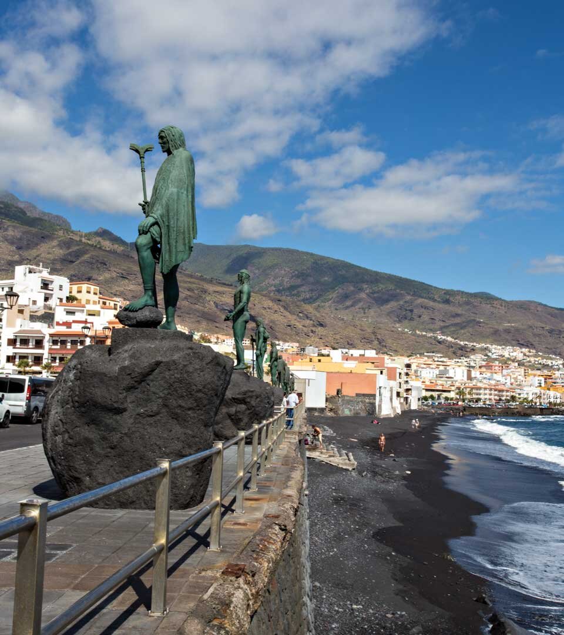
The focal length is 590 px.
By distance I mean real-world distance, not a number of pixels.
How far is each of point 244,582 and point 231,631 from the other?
1.61ft

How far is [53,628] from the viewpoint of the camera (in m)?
1.75

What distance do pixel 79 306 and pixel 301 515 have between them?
66.3m

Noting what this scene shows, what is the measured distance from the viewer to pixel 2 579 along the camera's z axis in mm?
2986

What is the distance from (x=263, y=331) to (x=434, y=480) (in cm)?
963

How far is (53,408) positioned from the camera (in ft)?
16.6

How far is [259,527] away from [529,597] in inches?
294

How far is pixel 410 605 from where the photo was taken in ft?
29.9

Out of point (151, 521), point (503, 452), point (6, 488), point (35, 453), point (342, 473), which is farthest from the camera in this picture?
point (503, 452)

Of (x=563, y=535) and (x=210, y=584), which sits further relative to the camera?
(x=563, y=535)

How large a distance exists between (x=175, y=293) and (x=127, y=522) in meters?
3.27

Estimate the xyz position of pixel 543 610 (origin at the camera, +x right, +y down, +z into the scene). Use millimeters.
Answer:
(4104, 4603, 9234)

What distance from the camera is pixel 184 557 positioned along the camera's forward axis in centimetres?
369

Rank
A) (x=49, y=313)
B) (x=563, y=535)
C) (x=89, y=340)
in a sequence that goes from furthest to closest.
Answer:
1. (x=49, y=313)
2. (x=89, y=340)
3. (x=563, y=535)

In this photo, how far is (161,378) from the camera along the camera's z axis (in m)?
4.98

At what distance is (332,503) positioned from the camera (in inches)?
636

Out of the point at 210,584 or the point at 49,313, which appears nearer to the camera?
the point at 210,584

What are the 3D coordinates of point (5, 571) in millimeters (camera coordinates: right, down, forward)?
(-1463, 1345, 3109)

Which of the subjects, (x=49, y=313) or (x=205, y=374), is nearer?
(x=205, y=374)

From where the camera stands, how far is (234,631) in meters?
2.79

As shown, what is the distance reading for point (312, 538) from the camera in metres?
12.3

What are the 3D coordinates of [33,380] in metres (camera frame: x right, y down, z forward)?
(-10.93, 2.77, 25.81)

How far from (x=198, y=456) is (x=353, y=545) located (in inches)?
392
